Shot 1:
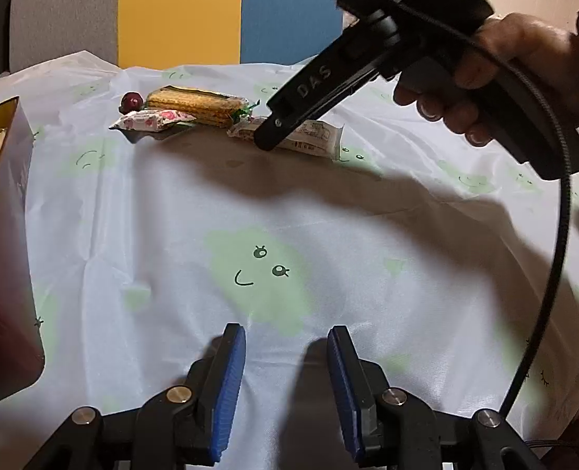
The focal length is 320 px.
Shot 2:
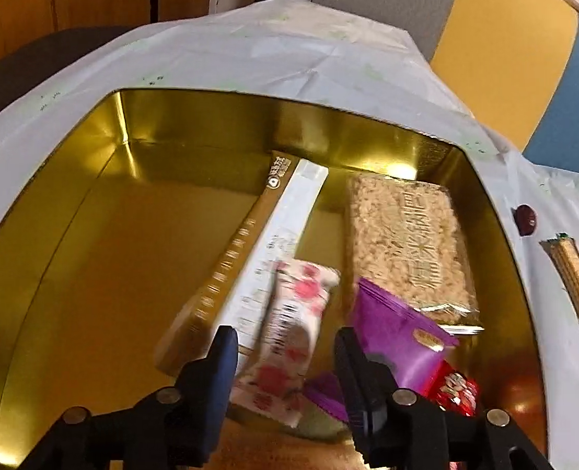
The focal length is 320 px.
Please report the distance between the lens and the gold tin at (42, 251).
139 millimeters
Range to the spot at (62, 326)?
130 millimeters
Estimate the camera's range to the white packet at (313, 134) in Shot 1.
235 millimeters
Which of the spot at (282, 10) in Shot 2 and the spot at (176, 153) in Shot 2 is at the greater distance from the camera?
The spot at (282, 10) in Shot 2
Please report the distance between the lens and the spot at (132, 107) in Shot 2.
199 millimeters
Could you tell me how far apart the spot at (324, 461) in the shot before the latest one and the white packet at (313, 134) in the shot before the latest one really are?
210 millimeters
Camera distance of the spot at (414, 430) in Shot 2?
61 millimeters
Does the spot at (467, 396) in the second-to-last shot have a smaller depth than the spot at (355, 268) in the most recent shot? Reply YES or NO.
YES
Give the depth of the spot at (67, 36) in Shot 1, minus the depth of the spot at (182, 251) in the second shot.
440 millimeters
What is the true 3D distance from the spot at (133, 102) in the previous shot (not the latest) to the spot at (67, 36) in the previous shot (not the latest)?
718 millimeters
